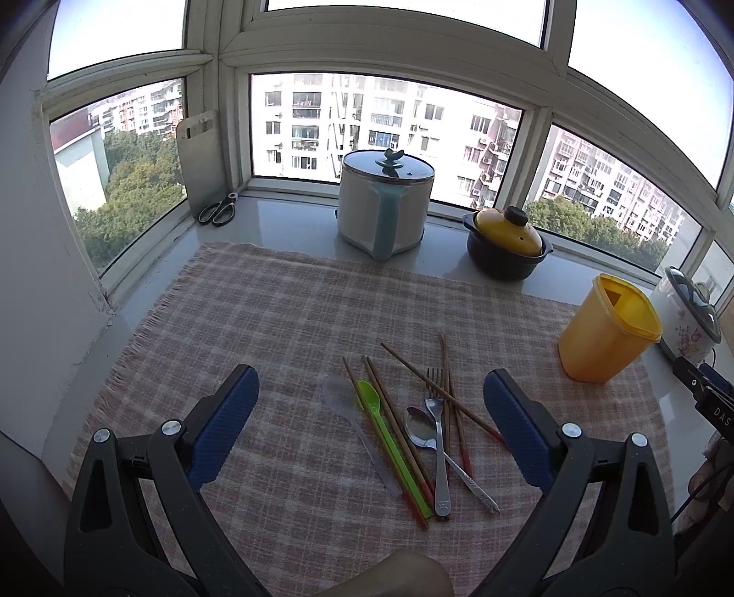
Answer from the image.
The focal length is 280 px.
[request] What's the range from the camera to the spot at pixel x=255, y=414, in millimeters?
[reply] 277 millimetres
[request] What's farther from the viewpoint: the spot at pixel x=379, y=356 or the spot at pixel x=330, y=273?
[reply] the spot at pixel x=330, y=273
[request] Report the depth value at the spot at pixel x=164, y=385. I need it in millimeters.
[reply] 276 millimetres
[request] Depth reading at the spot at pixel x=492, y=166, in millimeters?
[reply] 574 millimetres
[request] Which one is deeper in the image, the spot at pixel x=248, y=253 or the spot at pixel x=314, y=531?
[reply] the spot at pixel x=248, y=253
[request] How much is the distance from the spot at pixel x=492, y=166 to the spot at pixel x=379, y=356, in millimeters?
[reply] 514 millimetres
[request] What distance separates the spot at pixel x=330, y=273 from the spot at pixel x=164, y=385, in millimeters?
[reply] 309 millimetres
